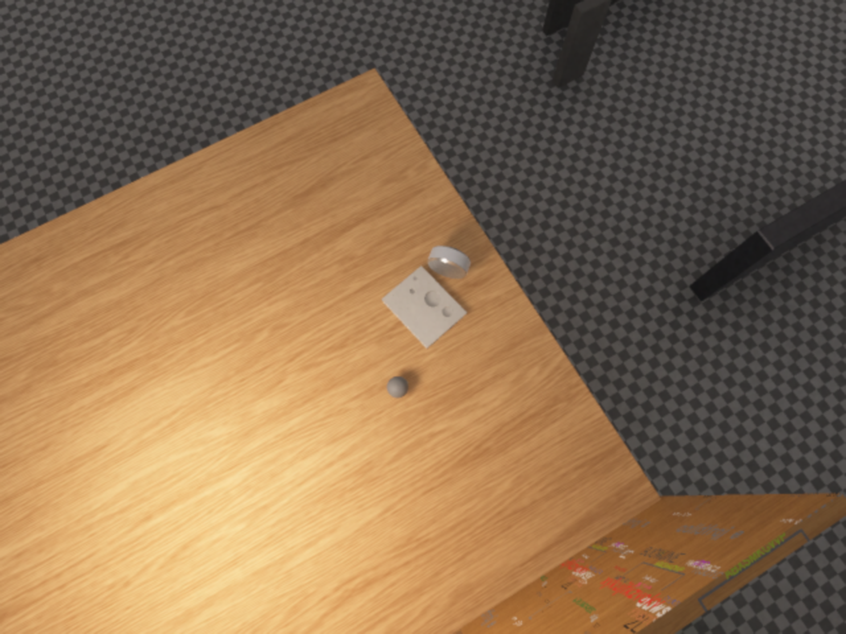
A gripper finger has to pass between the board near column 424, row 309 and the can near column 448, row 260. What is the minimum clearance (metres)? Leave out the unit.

0.01

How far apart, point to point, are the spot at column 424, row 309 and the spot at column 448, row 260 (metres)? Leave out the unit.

0.12

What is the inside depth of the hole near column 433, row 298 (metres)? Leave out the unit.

0.01

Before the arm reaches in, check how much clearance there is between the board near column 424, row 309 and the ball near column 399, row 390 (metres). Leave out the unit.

0.08

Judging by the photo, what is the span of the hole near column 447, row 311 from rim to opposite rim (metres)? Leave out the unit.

0.02

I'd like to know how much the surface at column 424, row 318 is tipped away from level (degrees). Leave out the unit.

0

